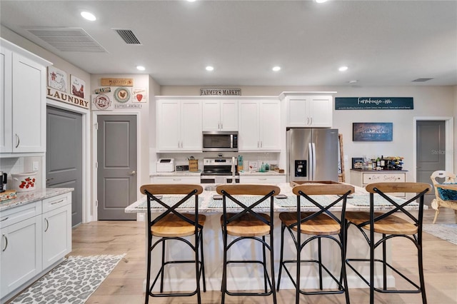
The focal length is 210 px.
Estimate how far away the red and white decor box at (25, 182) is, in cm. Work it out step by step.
Edge pixels: (11, 182), (36, 182)
True size ~ 27.5 cm
Apparent size = 36 - 11 = 25 px
Depth = focal length * true size / apparent size = 210 * 27.5 / 25 = 231.0 cm
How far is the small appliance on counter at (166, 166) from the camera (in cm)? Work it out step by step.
Edge pixels: (156, 165), (174, 165)
True size ~ 36.6 cm
Apparent size = 174 - 156 = 18 px
Depth = focal length * true size / apparent size = 210 * 36.6 / 18 = 427.0 cm
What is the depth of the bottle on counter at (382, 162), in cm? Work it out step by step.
Edge pixels: (382, 155), (382, 169)
True size ~ 30.2 cm
Apparent size = 169 - 155 = 14 px
Depth = focal length * true size / apparent size = 210 * 30.2 / 14 = 453.0 cm
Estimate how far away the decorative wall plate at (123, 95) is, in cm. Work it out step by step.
Edge pixels: (113, 95), (130, 95)
True size ~ 31.5 cm
Apparent size = 130 - 113 = 17 px
Depth = focal length * true size / apparent size = 210 * 31.5 / 17 = 389.1 cm
